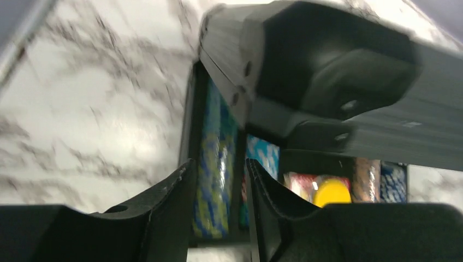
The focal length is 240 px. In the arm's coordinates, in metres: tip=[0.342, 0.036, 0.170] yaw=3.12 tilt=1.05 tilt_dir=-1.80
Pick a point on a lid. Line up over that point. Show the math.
Lid: pixel (338, 76)
Where the gripper would land: (184, 165)
Gap right in the image ≈ 0.010 m
Gap up in the image ≈ 0.026 m
Image right, in the arm's axes = (cos(yaw), sin(yaw)) = (cos(3.12), sin(3.12)) = (-1.000, 0.022)
Image up, in the arm's axes = (-sin(yaw), cos(yaw)) = (-0.022, -1.000)
Move = gap right * image right + gap up * image up = 0.010 * (-1.000, 0.022) + 0.026 * (-0.022, -1.000) = (-0.011, -0.026) m
Goal = tip + move = (0.342, 0.036) + (-0.011, -0.026) = (0.331, 0.010) m
Length of the move = sqrt((-0.011)^2 + (-0.026)^2) = 0.028 m
Lined up to begin with (within 0.02 m)? 0.028 >= 0.02, so no
